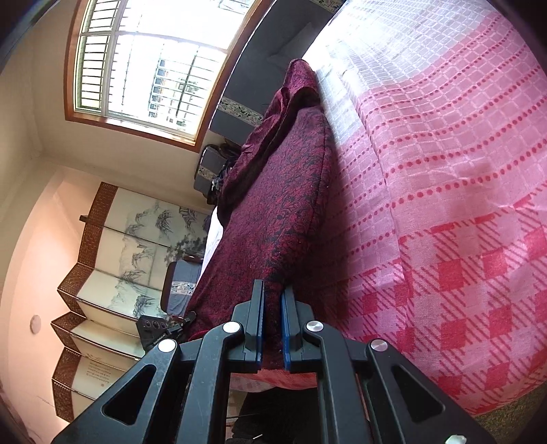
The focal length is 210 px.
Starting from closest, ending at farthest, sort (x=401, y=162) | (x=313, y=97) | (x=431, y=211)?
(x=431, y=211)
(x=401, y=162)
(x=313, y=97)

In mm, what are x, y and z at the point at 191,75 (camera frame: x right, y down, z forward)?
(-732, -1408, 1410)

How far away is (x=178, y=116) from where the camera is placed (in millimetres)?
1760

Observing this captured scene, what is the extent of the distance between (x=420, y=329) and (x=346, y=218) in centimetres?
12.3

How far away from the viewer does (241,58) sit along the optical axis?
40.85 inches

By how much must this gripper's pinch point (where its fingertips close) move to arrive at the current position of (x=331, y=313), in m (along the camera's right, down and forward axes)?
(0.050, 0.035, 0.037)

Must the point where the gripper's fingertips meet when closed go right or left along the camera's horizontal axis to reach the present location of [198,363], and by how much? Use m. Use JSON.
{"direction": "left", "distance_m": 0.025}

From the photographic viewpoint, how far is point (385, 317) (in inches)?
4.60

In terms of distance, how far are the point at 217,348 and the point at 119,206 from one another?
259.6cm

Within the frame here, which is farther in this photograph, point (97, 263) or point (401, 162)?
point (97, 263)

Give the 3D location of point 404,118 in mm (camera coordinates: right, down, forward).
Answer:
(101, -86, 120)

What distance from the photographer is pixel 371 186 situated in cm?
16.3

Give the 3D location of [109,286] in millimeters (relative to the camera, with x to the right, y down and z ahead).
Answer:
(-1719, 589, 1668)

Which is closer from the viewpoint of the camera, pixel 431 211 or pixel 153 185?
pixel 431 211

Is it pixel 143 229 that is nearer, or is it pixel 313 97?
pixel 313 97

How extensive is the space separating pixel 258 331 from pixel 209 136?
6.517 feet

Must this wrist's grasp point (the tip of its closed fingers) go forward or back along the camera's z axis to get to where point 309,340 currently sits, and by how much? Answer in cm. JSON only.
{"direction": "back", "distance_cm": 5.7}

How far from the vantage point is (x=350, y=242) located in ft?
0.563

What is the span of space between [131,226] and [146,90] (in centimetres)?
149.1

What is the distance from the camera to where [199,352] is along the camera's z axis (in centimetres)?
6.1

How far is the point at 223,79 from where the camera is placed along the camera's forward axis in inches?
50.61

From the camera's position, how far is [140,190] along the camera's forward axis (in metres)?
2.134

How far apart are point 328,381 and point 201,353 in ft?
0.139

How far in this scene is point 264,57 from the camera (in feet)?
3.290

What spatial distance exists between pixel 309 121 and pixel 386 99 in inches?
5.33

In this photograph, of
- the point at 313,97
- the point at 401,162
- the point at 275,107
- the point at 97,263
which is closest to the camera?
the point at 401,162

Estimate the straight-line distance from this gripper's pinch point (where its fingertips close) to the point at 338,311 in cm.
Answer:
6.9
